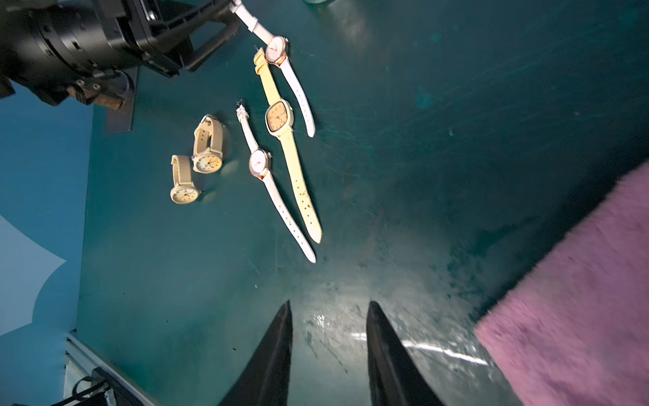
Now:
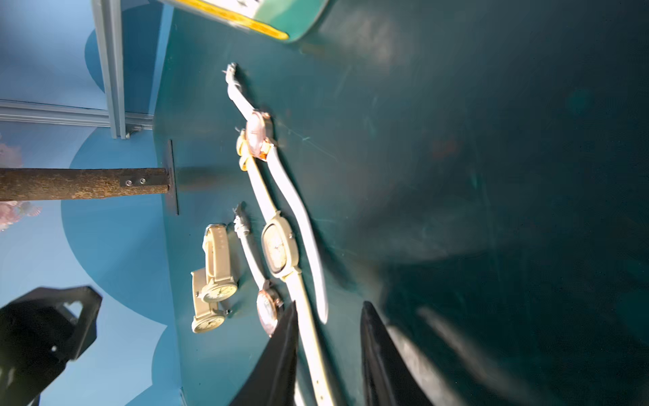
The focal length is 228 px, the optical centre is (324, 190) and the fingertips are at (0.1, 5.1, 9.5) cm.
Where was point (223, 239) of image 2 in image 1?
[219, 125]
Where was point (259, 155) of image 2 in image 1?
[274, 63]
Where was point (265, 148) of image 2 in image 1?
[281, 59]
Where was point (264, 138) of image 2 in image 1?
[283, 51]
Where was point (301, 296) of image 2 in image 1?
[290, 144]
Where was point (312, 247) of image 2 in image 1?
[306, 111]
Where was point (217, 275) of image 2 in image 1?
[213, 147]
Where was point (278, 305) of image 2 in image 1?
[269, 156]
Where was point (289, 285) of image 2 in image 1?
[282, 140]
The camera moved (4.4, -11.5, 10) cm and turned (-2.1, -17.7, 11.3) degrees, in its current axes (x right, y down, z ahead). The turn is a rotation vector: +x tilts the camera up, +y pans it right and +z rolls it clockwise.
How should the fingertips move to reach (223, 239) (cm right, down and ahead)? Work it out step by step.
In image 1: (219, 125)
Lens distortion: small, but non-square pixels can throw off triangulation
Estimated depth ≈ 22.3 cm
Right of the camera ≈ -9.8 cm
Down from the camera ≈ 4.4 cm
Offset = (right, down, depth) − fingertips = (-9.8, 4.4, 22.3) − (0.1, 5.1, 9.5) = (-9.9, -0.7, 12.8) cm
Between the fingers? no
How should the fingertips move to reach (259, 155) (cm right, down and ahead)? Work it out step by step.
In image 1: (274, 63)
Lens distortion: small, but non-square pixels can throw off triangulation
Estimated depth ≈ 15.3 cm
Right of the camera ≈ -4.4 cm
Down from the camera ≈ -2.2 cm
Offset = (right, down, depth) − fingertips = (-4.4, -2.2, 15.3) − (0.1, 5.1, 9.5) = (-4.5, -7.3, 5.8) cm
Between the fingers? no
